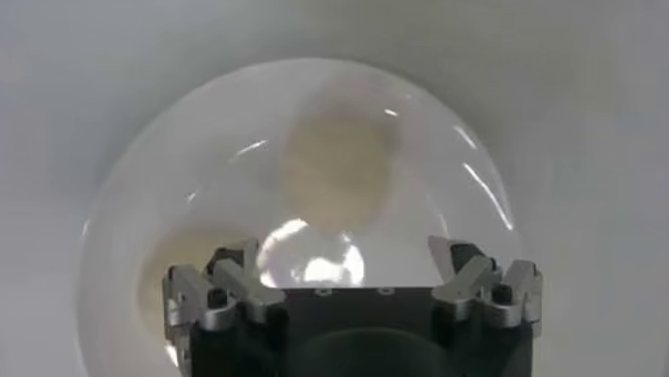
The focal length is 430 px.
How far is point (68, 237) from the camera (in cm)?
28.6
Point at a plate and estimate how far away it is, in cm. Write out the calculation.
Location: (290, 126)
Edge pixels: (80, 270), (471, 131)
Span in pixels = sqrt((471 - 80)^2 + (270 - 131)^2) = 415 px
Actual span ≈ 27.8 cm
Distance = focal length * actual span / span in pixels = 430 * 27.8 / 415 = 28.8 cm
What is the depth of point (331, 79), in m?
0.294
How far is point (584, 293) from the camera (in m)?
0.362
